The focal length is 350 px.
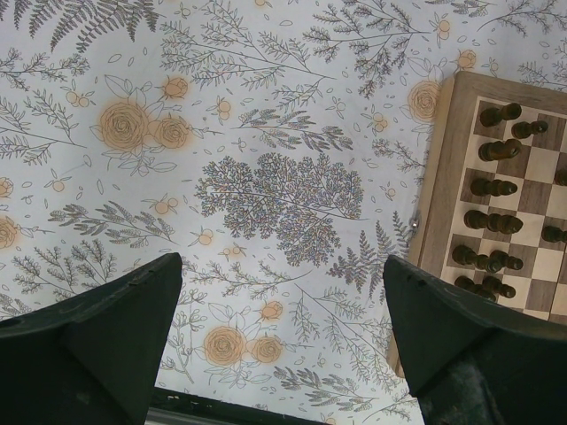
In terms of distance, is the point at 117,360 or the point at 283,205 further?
the point at 283,205

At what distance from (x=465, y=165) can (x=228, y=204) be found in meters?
0.219

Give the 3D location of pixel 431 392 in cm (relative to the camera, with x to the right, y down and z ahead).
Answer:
(4.3, 5.2, 9.9)

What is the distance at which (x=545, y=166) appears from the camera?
1.053ft

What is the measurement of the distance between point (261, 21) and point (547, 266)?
0.354 m

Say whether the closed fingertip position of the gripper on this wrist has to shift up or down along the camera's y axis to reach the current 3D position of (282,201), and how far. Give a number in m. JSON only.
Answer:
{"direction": "up", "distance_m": 0.033}

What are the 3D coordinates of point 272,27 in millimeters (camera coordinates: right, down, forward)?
(-11, -168, 306)

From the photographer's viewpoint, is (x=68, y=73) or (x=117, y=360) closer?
(x=117, y=360)

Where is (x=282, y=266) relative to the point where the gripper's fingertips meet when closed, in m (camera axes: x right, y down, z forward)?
(-0.001, 0.028, 0.178)

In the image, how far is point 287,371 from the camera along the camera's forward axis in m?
0.338

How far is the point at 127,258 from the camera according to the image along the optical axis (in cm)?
31.1

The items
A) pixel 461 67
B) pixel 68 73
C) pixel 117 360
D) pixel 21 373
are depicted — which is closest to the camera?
pixel 21 373

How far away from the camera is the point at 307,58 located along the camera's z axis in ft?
1.025

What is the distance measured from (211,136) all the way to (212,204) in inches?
2.38

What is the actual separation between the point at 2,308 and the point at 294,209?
27.5cm

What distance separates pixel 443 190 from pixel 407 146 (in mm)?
54

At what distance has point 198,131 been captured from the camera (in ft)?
1.009

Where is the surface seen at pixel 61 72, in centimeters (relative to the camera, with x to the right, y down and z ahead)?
(-19.0, -12.2, 29.0)

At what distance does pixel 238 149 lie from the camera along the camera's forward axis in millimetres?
313

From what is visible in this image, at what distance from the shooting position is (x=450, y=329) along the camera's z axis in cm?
8.8

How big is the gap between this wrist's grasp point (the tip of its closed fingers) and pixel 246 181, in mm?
178

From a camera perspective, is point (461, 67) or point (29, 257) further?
point (461, 67)

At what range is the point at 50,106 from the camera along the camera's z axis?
292mm

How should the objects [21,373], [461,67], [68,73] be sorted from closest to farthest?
[21,373] < [68,73] < [461,67]

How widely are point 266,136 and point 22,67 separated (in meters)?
0.212

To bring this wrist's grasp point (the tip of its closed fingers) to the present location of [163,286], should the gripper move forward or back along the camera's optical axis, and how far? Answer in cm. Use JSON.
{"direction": "back", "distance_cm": 2.3}

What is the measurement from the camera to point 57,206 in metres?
0.300
